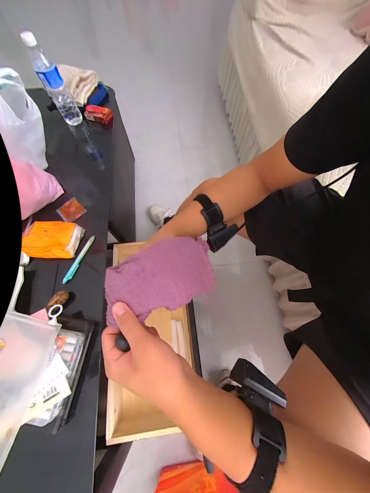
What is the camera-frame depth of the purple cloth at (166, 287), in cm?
22.8
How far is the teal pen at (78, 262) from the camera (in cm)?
46.6
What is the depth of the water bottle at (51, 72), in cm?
55.8
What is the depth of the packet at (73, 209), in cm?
52.2
